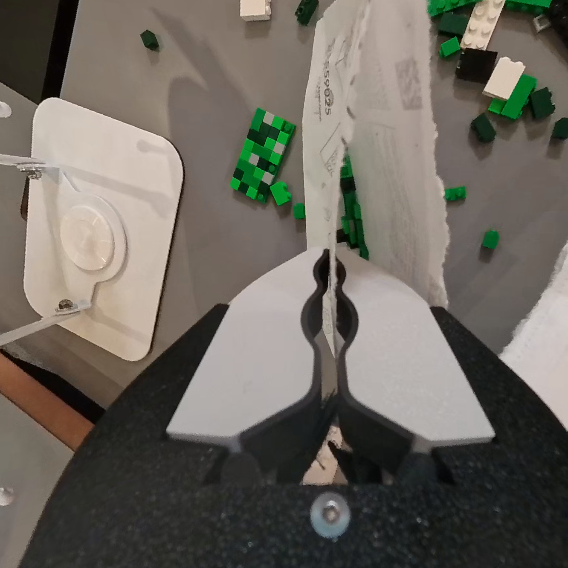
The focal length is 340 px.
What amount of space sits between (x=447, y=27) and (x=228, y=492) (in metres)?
0.263

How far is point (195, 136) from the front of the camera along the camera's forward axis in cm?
29.5

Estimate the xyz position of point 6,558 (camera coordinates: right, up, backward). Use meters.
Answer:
(-0.342, -0.345, -0.491)

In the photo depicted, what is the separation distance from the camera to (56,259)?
15.12 inches

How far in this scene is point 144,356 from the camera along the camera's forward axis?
374mm

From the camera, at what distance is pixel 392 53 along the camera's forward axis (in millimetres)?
81

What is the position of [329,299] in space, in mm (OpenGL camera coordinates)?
(19, -6, -132)

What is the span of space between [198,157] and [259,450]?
0.277 meters

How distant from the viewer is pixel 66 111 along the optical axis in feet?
1.102

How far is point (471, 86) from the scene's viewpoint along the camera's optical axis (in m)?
0.206

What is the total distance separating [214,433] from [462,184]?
228 mm

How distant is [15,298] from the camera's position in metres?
0.434

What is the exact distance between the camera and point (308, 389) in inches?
2.85

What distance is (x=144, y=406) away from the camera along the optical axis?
7.3 cm

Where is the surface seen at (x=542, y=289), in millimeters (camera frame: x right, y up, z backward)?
(179, -4, -216)
